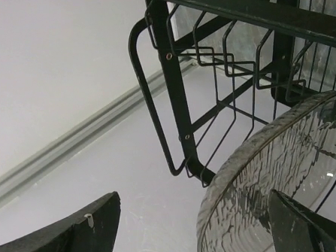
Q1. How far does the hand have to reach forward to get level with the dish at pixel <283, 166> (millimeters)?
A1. Roughly 50 mm.

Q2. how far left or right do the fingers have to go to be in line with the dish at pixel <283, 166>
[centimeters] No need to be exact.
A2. 6 cm right.

